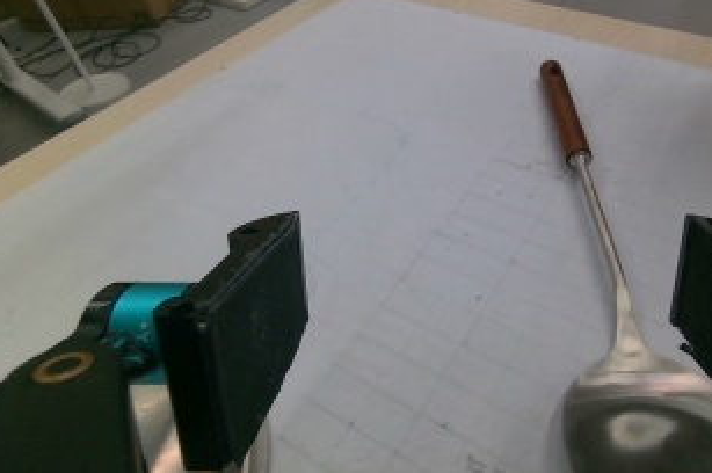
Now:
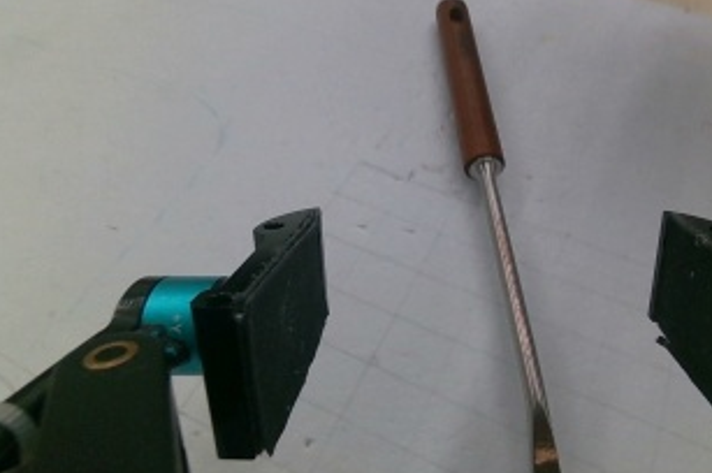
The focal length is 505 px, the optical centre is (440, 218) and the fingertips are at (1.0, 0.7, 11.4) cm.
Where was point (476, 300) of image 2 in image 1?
[576, 235]
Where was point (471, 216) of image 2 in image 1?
[570, 190]
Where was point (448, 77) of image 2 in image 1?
[550, 109]
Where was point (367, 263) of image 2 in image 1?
[505, 214]
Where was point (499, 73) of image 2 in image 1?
[584, 108]
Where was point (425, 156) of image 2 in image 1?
[537, 156]
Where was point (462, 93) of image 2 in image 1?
[561, 117]
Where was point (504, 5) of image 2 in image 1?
[586, 67]
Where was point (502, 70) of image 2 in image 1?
[586, 107]
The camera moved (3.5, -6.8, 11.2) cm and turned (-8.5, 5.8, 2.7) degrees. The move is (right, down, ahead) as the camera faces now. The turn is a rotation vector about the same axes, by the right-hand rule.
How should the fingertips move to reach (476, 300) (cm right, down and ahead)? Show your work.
Same point in image 1: (576, 235)
Lens distortion: small
Corrected for the turn = (576, 235) rotated by (8.5, -5.8, -2.7) degrees = (522, 155)
Shift in y = 155 - 300 = -145 px
Pixels from centre = 155 - 218 = -63 px
Depth = (focal length · move down - pixels from centre · move ahead) / shift = (505 · (-6.8) - (-63) · 11.2) / (-145) = (-3434 - (-705.6)) / (-145) = -2728.4 / (-145) = 18.8 cm
Right of the camera = (x - centre x) · depth / focal length = (476 - 440) · 18.8 / 505 = 1.3 cm
Down from the camera = (y - centre y) · depth / focal length = (300 - 218) · 18.8 / 505 = 3.1 cm
From the fingertips = (right, down, depth) - fingertips = (1.3, 3.1, 18.8) - (1.0, 0.7, 11.4) = (0.3, 2.4, 7.4) cm
Would closing now pinch that exact spot? no
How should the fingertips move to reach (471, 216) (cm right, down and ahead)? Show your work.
Same point in image 1: (570, 190)
Lens distortion: small
Corrected for the turn = (570, 190) rotated by (8.5, -5.8, -2.7) degrees = (515, 110)
Shift in y = 110 - 216 = -106 px
Pixels from centre = 110 - 218 = -108 px
Depth = (focal length · move down - pixels from centre · move ahead) / shift = (505 · (-6.8) - (-108) · 11.2) / (-106) = (-3434 - (-1209.6)) / (-106) = -2224.4 / (-106) = 21.0 cm
Right of the camera = (x - centre x) · depth / focal length = (471 - 440) · 21.0 / 505 = 1.3 cm
Down from the camera = (y - centre y) · depth / focal length = (216 - 218) · 21.0 / 505 = -0.1 cm
From the fingertips = (right, down, depth) - fingertips = (1.3, -0.1, 21.0) - (1.0, 0.7, 11.4) = (0.3, -0.8, 9.6) cm
Would closing now pinch that exact spot? no
